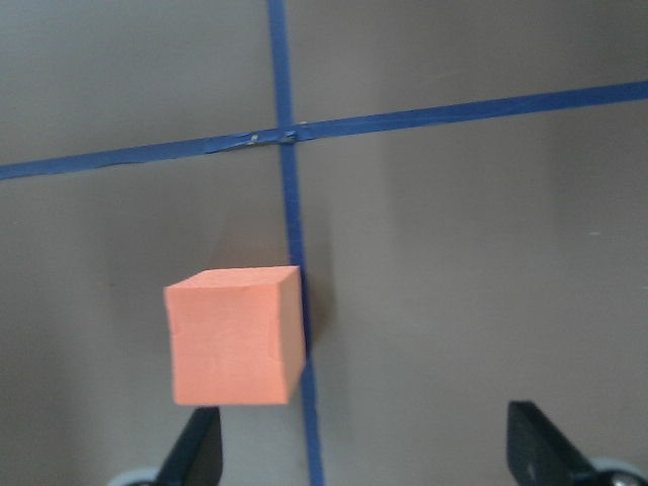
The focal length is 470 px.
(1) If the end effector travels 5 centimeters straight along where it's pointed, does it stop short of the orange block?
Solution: Yes
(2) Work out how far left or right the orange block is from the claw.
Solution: Left 5.8 centimeters
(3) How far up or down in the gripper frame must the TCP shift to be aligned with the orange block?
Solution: Up 1.3 centimeters
